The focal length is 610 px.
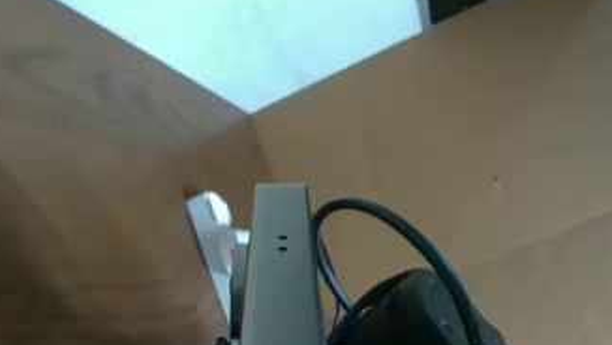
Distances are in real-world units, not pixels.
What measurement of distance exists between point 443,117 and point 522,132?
0.132m

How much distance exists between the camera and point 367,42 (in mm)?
1035

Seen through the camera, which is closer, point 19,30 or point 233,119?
point 19,30

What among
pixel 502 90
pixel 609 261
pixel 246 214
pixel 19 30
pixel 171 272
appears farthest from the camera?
pixel 502 90

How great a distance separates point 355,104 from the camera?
1103 mm

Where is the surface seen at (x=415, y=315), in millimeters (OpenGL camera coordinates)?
(43, -57, -242)

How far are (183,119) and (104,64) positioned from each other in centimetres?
17.8

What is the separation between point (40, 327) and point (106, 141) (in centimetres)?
23.4

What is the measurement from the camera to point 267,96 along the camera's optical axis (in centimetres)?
110.9

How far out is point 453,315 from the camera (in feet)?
0.846

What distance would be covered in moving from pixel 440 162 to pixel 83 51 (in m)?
0.643

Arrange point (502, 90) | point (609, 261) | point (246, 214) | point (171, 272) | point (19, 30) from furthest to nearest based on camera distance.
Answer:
point (502, 90)
point (609, 261)
point (246, 214)
point (171, 272)
point (19, 30)

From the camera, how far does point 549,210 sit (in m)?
1.009

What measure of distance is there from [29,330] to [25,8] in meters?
0.305

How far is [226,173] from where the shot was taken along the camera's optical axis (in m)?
0.905

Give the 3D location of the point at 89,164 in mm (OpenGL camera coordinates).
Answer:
(-195, 8, -544)

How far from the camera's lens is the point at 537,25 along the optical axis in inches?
41.42

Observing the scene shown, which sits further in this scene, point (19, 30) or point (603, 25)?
point (603, 25)

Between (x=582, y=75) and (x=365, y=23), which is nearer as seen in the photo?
(x=365, y=23)

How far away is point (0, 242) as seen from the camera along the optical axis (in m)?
0.397

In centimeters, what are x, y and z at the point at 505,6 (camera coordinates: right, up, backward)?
(34.9, 29.1, -106.9)

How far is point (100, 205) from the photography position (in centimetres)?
53.4

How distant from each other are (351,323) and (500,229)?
803 mm
